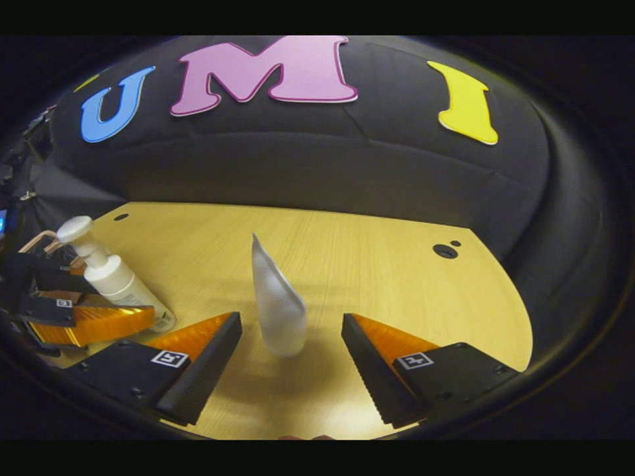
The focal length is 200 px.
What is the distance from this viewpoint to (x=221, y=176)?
41.0cm

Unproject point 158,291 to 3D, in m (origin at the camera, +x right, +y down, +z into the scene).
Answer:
(-0.211, 0.079, 0.194)

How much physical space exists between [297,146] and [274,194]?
0.145m

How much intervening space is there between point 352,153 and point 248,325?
371mm

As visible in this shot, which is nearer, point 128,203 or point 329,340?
point 329,340

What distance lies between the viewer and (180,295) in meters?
0.197

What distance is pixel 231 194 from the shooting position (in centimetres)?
44.9

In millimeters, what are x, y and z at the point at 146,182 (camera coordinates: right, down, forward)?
(-501, -213, 403)

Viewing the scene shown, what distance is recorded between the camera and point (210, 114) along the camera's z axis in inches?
10.90

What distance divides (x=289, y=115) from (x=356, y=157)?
6.30 inches

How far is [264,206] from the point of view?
0.456 metres

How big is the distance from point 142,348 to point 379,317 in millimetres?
218

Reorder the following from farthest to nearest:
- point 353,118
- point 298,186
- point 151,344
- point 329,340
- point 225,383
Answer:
point 298,186 > point 353,118 > point 329,340 > point 225,383 > point 151,344

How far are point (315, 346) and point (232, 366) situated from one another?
8.3 centimetres

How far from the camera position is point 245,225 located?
36.2 cm

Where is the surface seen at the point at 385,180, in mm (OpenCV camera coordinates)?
(150, -142, 393)

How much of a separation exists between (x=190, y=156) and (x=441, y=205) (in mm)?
616

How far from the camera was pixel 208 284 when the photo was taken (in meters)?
0.220

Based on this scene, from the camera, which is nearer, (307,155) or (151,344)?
(151,344)

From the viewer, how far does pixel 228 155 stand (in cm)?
36.4

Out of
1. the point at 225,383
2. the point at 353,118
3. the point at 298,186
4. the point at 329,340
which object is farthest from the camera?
the point at 298,186

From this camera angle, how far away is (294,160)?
0.379 meters

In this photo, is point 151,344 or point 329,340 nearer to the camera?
point 151,344
